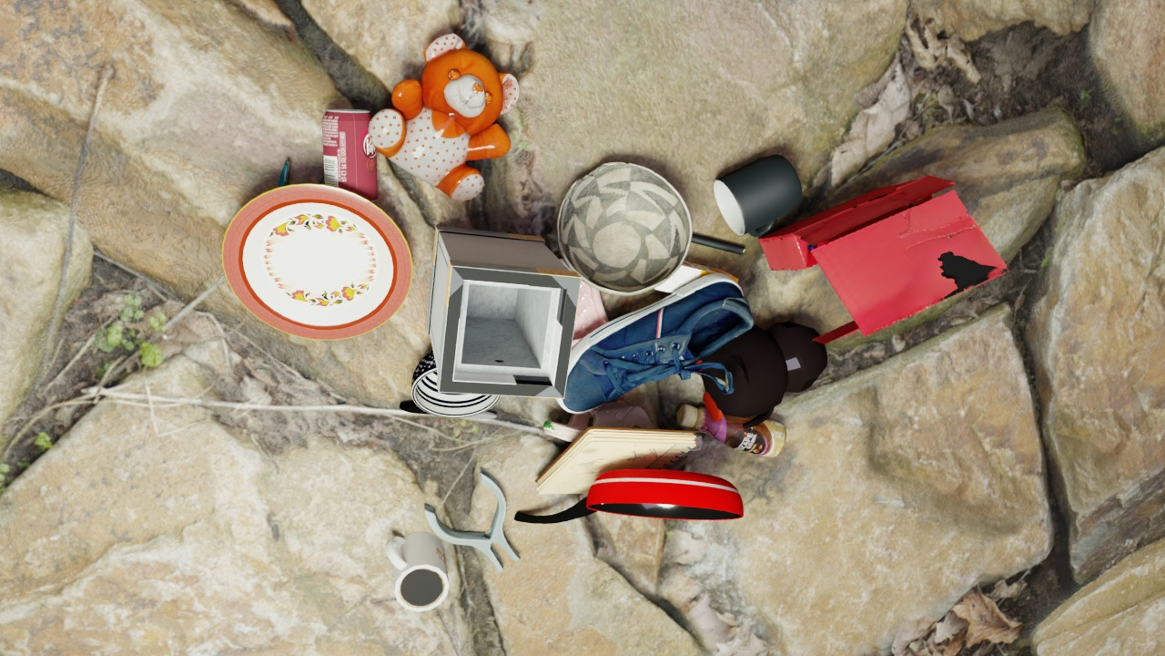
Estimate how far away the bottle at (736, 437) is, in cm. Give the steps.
Opposite edges: (676, 421), (785, 441)
Actual span across the line of sight ≈ 16.8 cm
Apparent span = sqrt((785 - 676)^2 + (441 - 421)^2) = 111 px
Focal length ≈ 840 px
Depth = focal length * actual span / apparent span = 840 * 16.8 / 111 = 127.1 cm
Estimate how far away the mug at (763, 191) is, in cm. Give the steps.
Opposite edges: (721, 215), (798, 177)
Actual span across the line of sight ≈ 12.0 cm
Apparent span = sqrt((798 - 721)^2 + (215 - 177)^2) = 86 px
Depth = focal length * actual span / apparent span = 840 * 12.0 / 86 = 117.2 cm
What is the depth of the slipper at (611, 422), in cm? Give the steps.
Opposite edges: (541, 428), (701, 438)
Actual span across the line of sight ≈ 23.1 cm
Apparent span = sqrt((701 - 541)^2 + (438 - 428)^2) = 160 px
Depth = focal length * actual span / apparent span = 840 * 23.1 / 160 = 121.3 cm
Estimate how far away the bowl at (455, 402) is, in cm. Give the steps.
Opposite edges: (418, 362), (491, 409)
Actual span across the line of sight ≈ 11.7 cm
Apparent span = sqrt((491 - 418)^2 + (409 - 362)^2) = 87 px
Depth = focal length * actual span / apparent span = 840 * 11.7 / 87 = 113.0 cm
